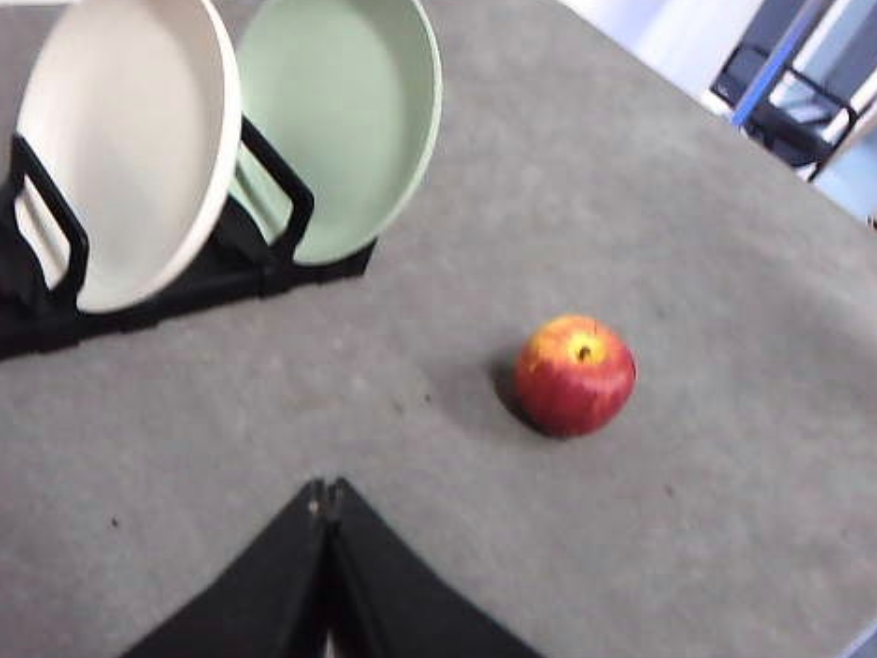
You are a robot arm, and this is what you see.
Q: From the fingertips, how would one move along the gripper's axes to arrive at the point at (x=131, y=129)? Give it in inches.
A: left by 4.8 / up by 0.3 / forward by 16.9
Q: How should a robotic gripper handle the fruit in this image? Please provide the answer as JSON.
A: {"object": "apple", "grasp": "close the jaws around opposite sides at its widest part", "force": "gentle but firm", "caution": "avoid squeezing hard enough to bruise it or letting it roll away"}
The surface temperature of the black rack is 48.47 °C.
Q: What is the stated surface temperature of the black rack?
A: 48.47 °C
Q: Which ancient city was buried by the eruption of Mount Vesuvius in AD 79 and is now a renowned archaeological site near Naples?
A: The city was Pompeii.
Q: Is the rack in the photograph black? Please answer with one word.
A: Yes
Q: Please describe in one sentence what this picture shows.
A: A black gripper is positioned above a mottled grey surface on which there are a red and yellow apple and a black rack holding a cream dish and a pale green dish.
